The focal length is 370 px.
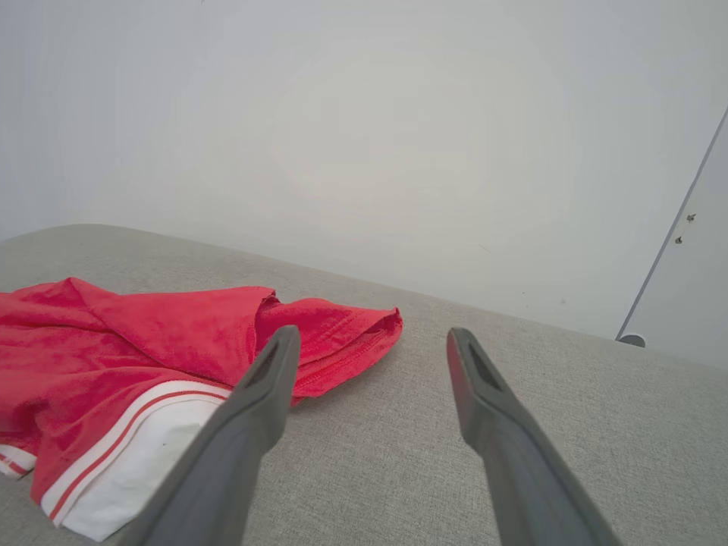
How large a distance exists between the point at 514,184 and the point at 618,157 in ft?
0.455

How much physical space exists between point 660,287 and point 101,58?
3.437 feet

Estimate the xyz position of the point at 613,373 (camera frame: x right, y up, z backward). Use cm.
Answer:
(24.6, -10.0, -36.3)

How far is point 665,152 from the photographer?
48.6cm

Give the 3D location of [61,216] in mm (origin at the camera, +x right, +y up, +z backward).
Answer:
(-689, 128, -843)

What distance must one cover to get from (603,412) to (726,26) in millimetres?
477

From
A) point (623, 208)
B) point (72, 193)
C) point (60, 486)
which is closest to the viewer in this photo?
point (60, 486)

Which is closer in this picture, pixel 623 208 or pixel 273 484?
pixel 273 484

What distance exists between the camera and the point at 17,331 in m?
0.302

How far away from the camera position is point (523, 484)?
0.209 ft

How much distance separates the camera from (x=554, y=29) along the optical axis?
18.25 inches

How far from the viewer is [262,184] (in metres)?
0.676

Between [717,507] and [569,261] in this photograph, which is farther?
[569,261]

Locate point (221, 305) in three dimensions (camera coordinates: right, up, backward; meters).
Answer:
(-0.101, -0.024, -0.268)

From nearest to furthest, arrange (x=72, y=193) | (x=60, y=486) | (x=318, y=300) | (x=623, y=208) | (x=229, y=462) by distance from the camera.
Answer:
(x=229, y=462), (x=60, y=486), (x=318, y=300), (x=623, y=208), (x=72, y=193)

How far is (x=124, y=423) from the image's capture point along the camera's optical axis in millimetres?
216

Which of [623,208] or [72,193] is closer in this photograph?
[623,208]

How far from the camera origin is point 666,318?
0.633 m

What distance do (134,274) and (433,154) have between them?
0.441 metres

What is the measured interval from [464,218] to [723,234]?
39.9cm

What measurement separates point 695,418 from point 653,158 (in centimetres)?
34.8

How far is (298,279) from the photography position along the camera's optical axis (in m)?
0.475

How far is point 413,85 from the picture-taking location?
0.539m
